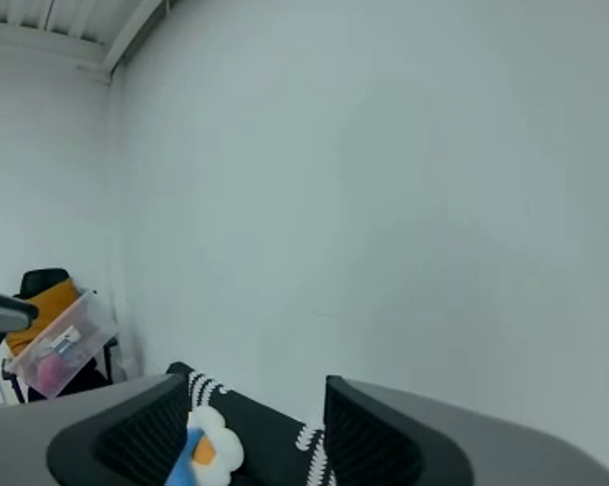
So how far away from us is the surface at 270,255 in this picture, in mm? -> 794 mm or so.
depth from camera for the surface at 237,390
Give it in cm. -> Looks like 88.6 cm.
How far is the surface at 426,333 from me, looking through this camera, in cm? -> It's 54.8 cm away.
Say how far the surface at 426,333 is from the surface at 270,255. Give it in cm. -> About 49.5 cm, straight-line.
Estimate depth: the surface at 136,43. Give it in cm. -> I'd estimate 152.1 cm.
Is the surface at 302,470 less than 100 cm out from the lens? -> yep
